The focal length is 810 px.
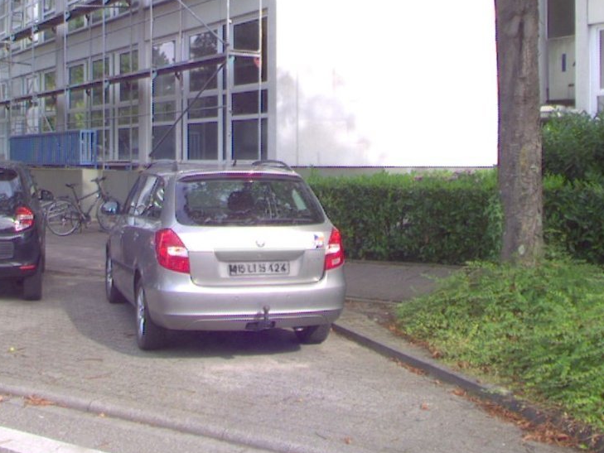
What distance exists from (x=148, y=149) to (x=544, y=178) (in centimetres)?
1386

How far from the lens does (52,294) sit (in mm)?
9437

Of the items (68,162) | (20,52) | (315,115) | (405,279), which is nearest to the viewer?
(405,279)

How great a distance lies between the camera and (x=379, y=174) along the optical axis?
556 inches

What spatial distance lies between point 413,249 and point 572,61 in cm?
951

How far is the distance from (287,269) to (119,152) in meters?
15.6

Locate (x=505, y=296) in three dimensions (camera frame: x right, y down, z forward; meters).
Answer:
(1.58, 0.51, 6.72)

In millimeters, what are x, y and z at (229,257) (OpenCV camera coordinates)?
(-545, 217, 6092)

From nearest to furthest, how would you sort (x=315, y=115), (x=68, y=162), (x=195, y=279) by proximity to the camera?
(x=195, y=279), (x=315, y=115), (x=68, y=162)

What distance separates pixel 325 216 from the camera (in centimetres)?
651

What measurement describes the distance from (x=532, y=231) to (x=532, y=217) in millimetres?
113

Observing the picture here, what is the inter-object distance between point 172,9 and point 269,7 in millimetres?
3873

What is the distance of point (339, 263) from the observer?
6.41 meters

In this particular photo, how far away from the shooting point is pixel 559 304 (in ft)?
21.3

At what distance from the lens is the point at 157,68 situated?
17.3 m

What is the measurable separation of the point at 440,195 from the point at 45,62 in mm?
17378

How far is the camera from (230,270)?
20.0 feet

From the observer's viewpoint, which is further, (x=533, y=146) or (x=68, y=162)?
(x=68, y=162)

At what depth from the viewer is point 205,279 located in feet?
19.8

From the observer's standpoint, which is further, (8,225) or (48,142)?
(48,142)

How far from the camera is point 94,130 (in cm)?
2224

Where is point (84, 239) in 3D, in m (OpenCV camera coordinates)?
(-4.17, 0.26, 15.27)

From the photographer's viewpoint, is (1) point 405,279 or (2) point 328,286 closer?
(2) point 328,286
